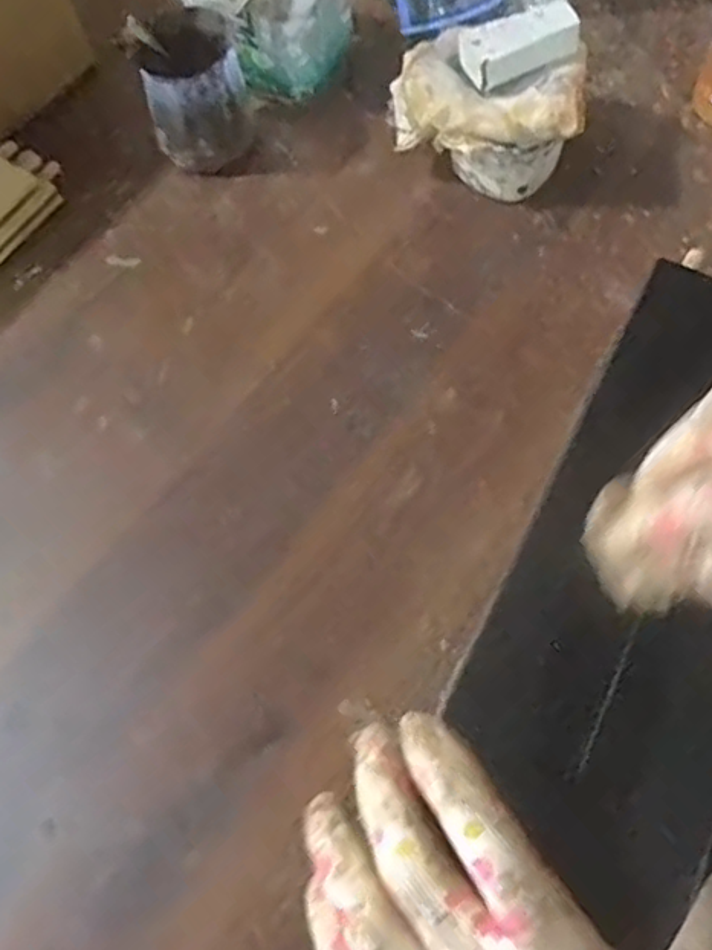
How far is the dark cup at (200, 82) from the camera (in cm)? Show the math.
Edge pixels: (170, 12), (216, 173)
True size ≈ 10.7 cm
Size in pixels = √((216 - 170)² + (173 - 12)²) = 167 px
Focal length ≈ 870 px
Depth = focal length × true size / size in pixels = 870 × 10.7 / 167 = 55.7 cm
